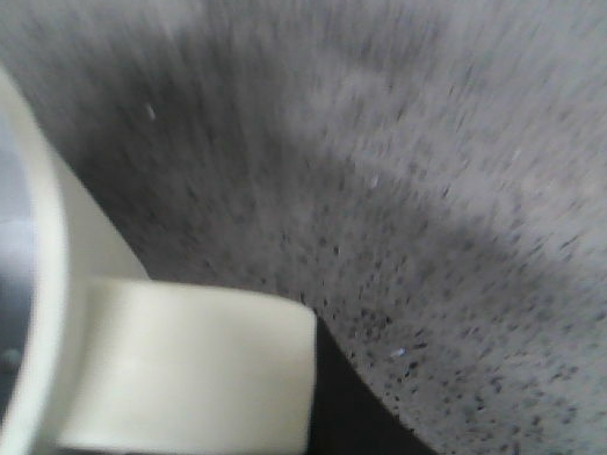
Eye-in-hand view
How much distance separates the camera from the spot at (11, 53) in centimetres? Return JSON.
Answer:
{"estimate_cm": 21.8}
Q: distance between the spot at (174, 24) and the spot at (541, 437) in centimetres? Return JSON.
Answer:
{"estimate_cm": 19.1}
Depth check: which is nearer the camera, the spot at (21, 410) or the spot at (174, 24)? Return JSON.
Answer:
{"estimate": "spot at (21, 410)"}
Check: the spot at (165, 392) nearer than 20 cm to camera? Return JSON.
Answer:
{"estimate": true}
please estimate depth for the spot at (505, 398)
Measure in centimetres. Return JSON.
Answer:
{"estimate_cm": 17.0}
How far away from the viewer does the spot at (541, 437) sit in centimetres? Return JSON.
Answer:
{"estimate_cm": 16.7}
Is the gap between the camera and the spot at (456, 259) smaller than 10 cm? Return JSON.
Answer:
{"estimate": false}
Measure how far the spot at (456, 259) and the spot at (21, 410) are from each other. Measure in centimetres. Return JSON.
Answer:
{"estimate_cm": 15.0}
